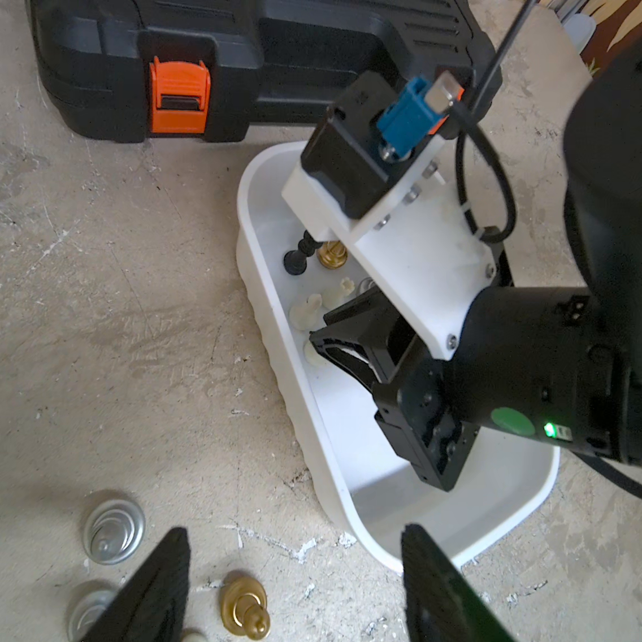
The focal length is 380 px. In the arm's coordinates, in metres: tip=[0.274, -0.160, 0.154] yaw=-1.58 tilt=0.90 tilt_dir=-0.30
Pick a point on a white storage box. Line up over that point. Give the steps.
White storage box: pixel (374, 495)
Spot straight below the gripper: (216, 519)
Offset right in the picture ≈ 0.104 m
Offset up in the picture ≈ 0.012 m
Picture right, in the arm's axes = (cos(yaw), sin(yaw)) = (cos(-1.58), sin(-1.58)) = (-0.009, -1.000)
Picture up, in the arm's axes = (-sin(yaw), cos(yaw)) = (1.000, -0.009)
Move = offset right × picture right + offset up × picture up = 0.104 × (-0.009, -1.000) + 0.012 × (1.000, -0.009) = (0.011, -0.104) m
New position = tip + move = (0.274, -0.160) + (0.011, -0.104) = (0.285, -0.264) m
Length of the move = √(0.011² + (-0.104)²) = 0.105 m
Lined up to begin with (within 0.02 m)? 0.105 ≥ 0.02, so no
